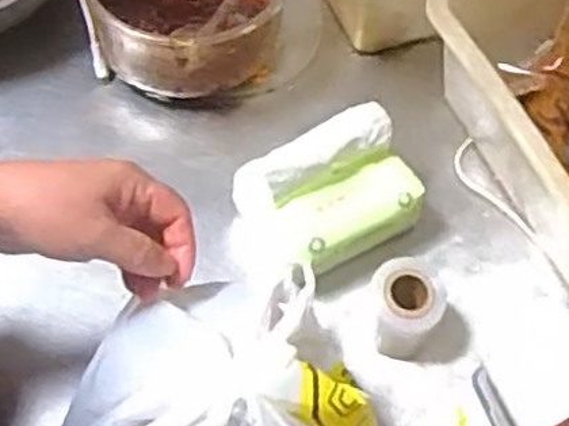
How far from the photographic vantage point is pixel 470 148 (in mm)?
751

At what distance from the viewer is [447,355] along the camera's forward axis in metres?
0.680

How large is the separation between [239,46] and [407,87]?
0.164 m

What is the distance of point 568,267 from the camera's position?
66.8cm

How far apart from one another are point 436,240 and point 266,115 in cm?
18.0

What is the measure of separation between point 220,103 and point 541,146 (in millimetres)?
282

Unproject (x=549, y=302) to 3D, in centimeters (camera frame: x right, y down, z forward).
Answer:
(19.8, 6.6, 66.9)

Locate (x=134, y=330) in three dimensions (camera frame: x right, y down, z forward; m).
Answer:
(-0.087, 0.068, 0.531)

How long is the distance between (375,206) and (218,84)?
0.181 meters

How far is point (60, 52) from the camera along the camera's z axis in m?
0.764

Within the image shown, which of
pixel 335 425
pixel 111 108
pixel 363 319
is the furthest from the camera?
pixel 111 108

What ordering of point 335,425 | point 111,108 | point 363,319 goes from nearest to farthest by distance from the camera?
point 335,425 → point 363,319 → point 111,108

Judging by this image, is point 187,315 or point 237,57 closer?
point 187,315

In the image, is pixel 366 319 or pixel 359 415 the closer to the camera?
pixel 359 415

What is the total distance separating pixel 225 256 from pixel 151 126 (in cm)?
13.7

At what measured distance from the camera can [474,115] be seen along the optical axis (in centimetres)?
74.3

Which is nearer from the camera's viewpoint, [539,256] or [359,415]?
[359,415]

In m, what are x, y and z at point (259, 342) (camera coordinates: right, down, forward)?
(-0.013, 0.070, 0.492)

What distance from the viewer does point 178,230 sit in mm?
519

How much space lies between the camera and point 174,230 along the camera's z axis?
0.519m

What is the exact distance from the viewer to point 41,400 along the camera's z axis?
597 millimetres

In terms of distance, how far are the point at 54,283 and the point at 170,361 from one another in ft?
0.674

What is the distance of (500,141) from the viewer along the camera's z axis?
739 millimetres
